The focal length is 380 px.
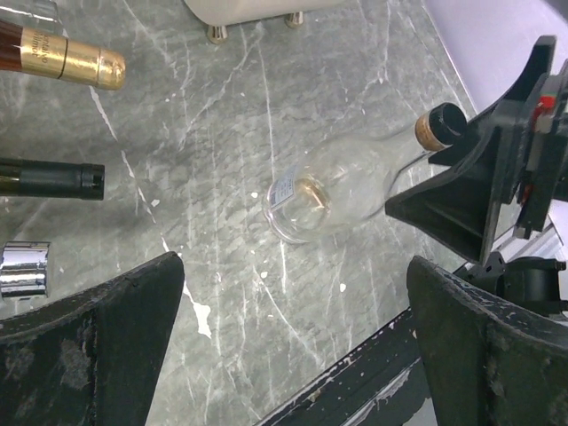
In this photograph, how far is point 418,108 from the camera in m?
0.621

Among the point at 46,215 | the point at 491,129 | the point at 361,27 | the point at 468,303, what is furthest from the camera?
the point at 361,27

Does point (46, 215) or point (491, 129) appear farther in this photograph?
point (46, 215)

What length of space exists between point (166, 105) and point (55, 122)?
111 millimetres

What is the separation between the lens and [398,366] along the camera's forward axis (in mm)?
486

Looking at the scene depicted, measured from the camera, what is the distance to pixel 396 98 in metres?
0.604

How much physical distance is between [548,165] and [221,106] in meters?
0.368

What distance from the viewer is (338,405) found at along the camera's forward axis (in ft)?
1.446

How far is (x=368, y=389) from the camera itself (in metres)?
0.461

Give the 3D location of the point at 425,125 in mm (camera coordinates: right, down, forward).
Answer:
(103, -64, 272)

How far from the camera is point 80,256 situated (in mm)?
373

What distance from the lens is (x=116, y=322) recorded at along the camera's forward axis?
0.099 m

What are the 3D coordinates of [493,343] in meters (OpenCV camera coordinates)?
(0.045, 0.028, 0.079)

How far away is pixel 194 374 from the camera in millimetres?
388

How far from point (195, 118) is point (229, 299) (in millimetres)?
211

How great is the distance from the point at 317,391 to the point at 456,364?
0.375m
